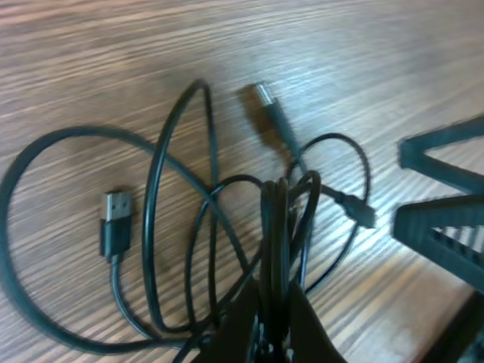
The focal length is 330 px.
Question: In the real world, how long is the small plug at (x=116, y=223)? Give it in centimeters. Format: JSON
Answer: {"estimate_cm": 3.0}

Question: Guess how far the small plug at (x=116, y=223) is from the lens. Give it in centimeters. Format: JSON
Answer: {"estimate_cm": 15.2}

